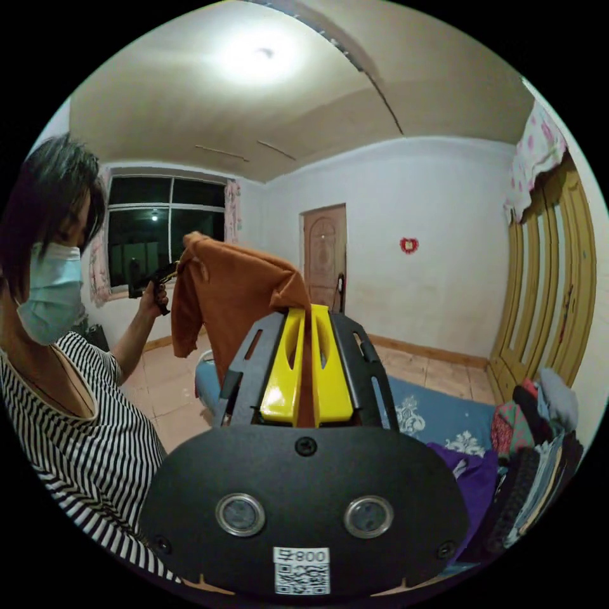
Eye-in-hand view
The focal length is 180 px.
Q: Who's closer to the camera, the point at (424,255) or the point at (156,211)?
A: the point at (424,255)
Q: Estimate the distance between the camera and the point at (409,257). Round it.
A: 2.6 m
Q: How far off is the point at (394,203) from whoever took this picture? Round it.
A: 2.5 m
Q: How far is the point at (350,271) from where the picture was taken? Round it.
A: 3.4 m
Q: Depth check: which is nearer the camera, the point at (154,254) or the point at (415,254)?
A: the point at (415,254)
